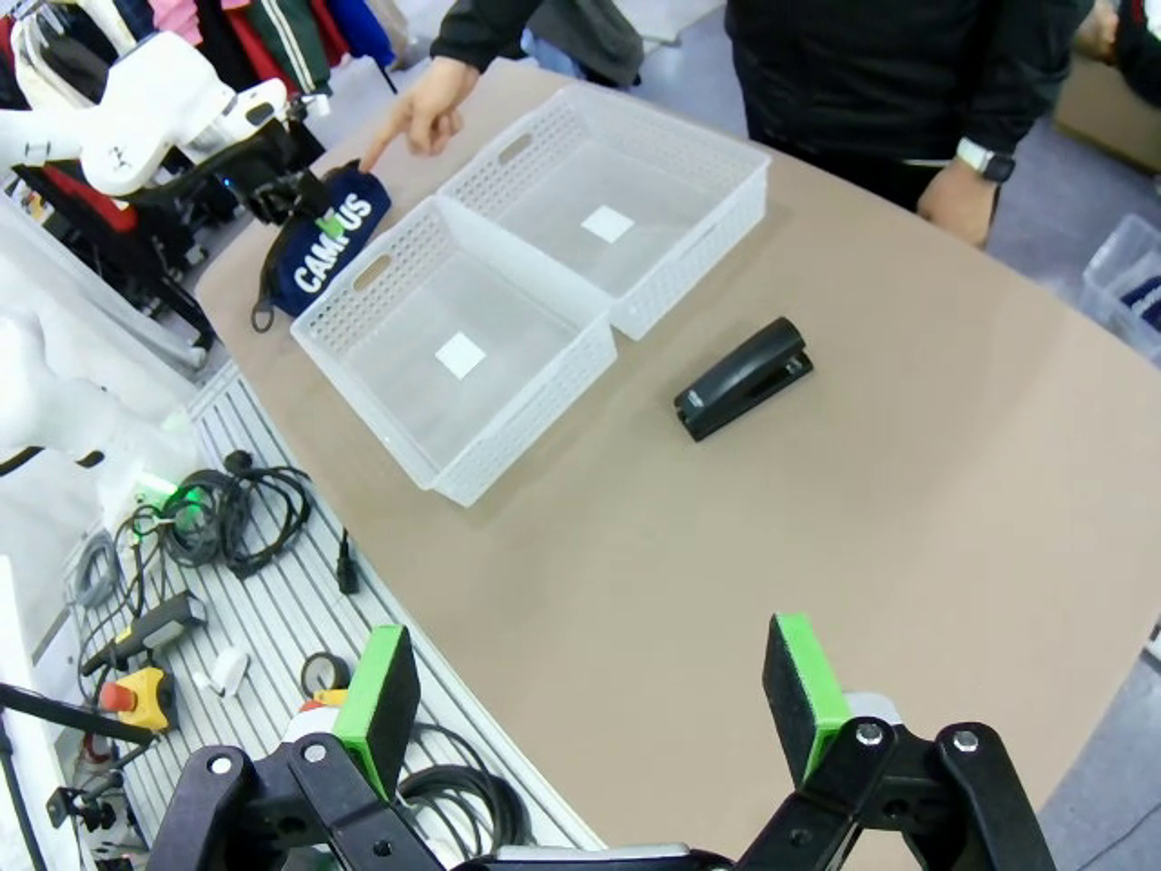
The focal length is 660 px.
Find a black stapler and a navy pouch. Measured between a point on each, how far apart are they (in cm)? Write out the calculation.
Black stapler: pixel (768, 362), depth ≈ 49.3 cm
Navy pouch: pixel (303, 258), depth ≈ 73.4 cm
Gap across the image ≈ 51.0 cm
Depth gap = 73.4 - 49.3 = 24.1 cm
Straight-line distance = √(gap across the image² + depth gap²) = √(51.0² + 24.1²) = 56.4 cm
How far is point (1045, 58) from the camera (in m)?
0.439
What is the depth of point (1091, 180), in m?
1.488
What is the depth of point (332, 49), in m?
1.625
